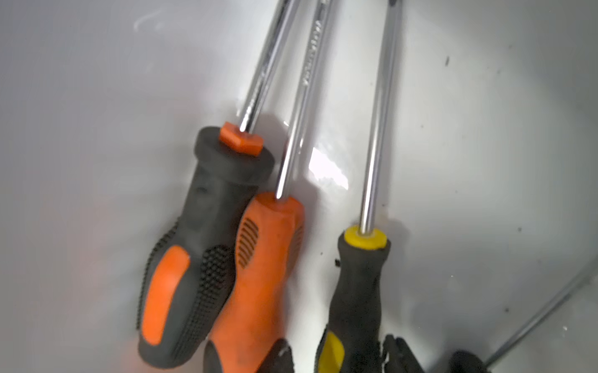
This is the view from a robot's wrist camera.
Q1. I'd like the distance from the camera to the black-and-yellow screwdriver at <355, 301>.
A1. 9.9 centimeters

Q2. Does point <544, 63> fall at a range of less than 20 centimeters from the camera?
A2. Yes

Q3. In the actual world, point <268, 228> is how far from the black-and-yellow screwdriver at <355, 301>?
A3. 4.0 centimeters

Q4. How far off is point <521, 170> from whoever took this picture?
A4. 9.2 centimeters

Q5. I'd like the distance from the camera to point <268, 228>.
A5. 9.6 centimeters

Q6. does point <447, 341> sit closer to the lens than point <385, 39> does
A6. No

